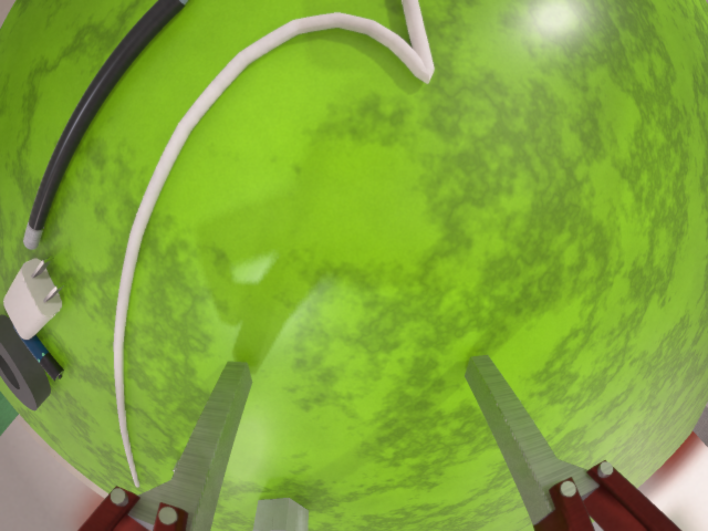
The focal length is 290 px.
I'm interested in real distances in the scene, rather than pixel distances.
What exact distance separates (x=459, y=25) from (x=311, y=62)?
0.154 feet

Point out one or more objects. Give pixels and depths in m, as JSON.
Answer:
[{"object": "block", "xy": [280, 516], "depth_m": 0.124}, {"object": "charger", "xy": [35, 298], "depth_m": 0.070}, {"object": "pen", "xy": [92, 108], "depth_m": 0.057}, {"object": "battery", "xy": [44, 356], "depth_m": 0.090}]

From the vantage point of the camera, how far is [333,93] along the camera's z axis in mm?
69

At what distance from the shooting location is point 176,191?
7.6 centimetres

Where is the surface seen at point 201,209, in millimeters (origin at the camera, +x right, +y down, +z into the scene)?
(-46, -17, 78)

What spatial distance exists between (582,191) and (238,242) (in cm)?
12.1

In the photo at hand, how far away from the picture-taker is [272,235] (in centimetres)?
8.2

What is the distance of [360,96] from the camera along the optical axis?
7.0 centimetres

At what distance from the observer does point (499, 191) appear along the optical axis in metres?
0.080

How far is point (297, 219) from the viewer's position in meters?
0.081

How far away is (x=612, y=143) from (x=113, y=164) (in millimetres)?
185

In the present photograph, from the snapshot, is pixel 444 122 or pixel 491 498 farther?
pixel 491 498

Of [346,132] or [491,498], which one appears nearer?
[346,132]

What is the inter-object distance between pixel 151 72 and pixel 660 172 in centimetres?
21.6

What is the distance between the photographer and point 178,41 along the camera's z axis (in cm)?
5.9

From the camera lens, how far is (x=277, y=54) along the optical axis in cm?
6.4

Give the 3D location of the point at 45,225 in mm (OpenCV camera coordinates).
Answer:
(-136, -18, 74)
